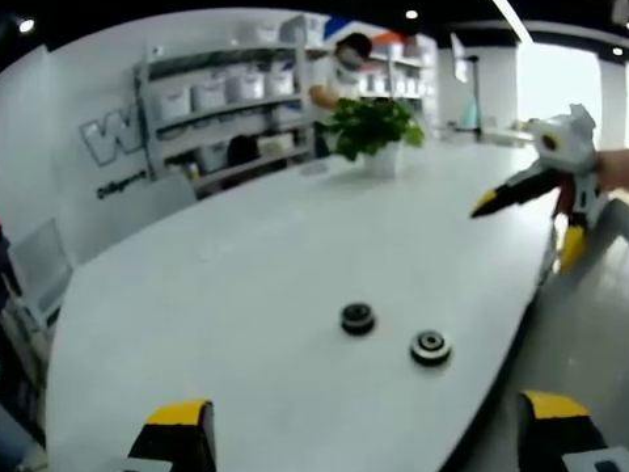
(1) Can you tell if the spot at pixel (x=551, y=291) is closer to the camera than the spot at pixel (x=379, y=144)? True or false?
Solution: True
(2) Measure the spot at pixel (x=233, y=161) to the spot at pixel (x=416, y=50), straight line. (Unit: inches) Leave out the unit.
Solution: 123.9
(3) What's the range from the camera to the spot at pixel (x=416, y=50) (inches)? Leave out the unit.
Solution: 129.7
